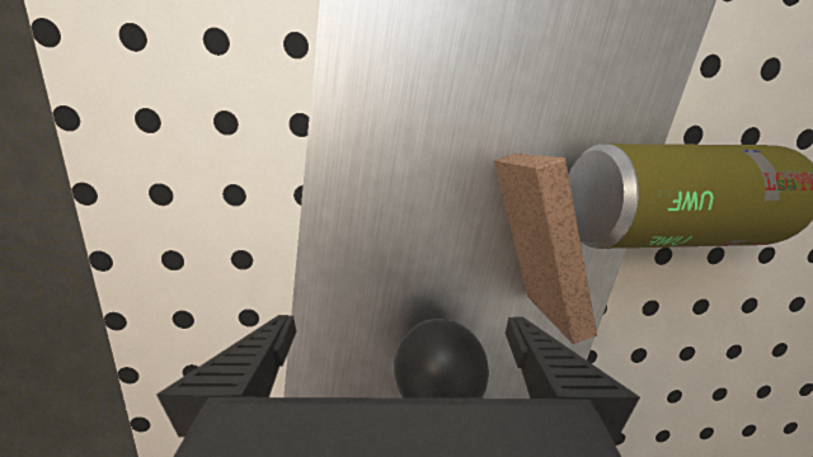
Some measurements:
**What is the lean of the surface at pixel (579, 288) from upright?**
Approximately 90°.

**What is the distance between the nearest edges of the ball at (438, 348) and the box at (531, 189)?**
Approximately 2.0 inches.

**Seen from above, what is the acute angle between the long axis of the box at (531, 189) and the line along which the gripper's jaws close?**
Approximately 71°.

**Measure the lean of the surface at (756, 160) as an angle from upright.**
Approximately 41°.

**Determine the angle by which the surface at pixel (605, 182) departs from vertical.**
Approximately 0°.

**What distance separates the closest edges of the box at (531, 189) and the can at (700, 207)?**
Approximately 0.7 inches.

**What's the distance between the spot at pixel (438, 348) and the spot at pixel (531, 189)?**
Approximately 4.4 inches.

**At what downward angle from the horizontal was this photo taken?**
Approximately 74°.

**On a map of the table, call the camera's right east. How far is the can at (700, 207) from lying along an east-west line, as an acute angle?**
Approximately 1°.

